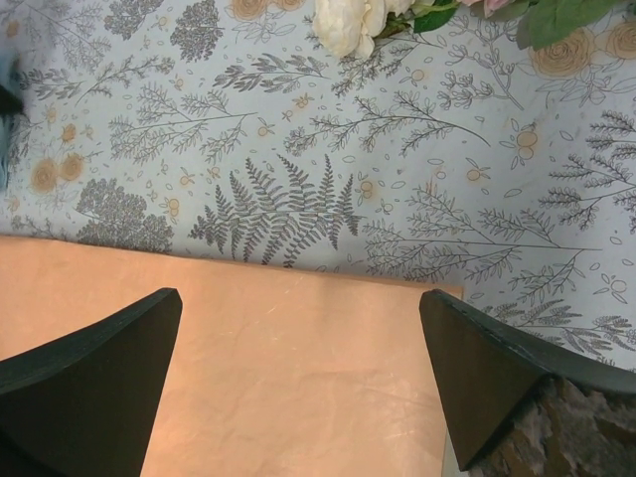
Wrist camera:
depth at the surface at (427, 285) (m): 0.310
real distance the surface at (36, 88) to the surface at (427, 285) (m): 0.475
the surface at (297, 374) depth (m): 0.342
3D distance between the surface at (239, 57) and the surface at (297, 374) (m): 0.282
d(the surface at (310, 108), the surface at (305, 337)) (m): 0.188
